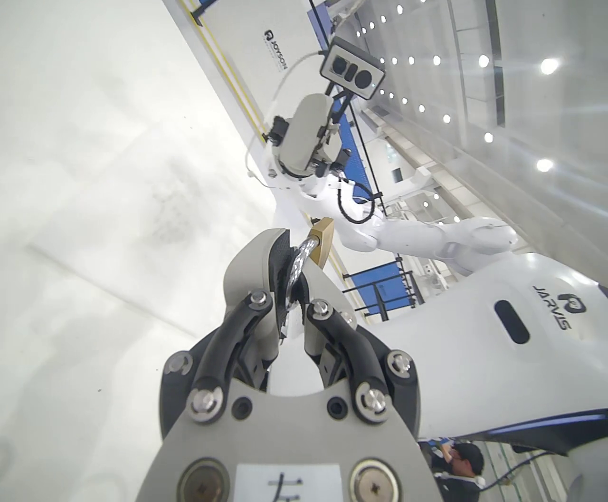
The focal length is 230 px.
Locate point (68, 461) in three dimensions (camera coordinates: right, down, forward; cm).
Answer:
(-16.8, 15.6, 14.4)

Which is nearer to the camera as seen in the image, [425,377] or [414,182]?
[425,377]

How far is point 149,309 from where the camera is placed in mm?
245

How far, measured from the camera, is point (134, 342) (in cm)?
22.0

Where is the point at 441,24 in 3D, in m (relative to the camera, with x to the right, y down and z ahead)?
(3.488, -5.419, 4.893)

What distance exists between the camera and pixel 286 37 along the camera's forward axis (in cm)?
224.9

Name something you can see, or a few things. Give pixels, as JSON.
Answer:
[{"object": "shackle", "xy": [298, 261]}]

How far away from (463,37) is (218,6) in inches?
231.52

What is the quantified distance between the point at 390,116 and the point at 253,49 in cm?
611.3

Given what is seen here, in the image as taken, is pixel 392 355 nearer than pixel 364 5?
Yes

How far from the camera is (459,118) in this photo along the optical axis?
5.75 m

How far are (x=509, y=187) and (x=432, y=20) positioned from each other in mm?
4550

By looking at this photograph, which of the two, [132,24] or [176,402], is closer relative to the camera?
[176,402]

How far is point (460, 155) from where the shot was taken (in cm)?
637.1

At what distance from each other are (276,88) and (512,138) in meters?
5.69

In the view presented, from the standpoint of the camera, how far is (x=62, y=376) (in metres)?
0.16

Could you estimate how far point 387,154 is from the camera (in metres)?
6.60

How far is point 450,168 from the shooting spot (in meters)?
6.57
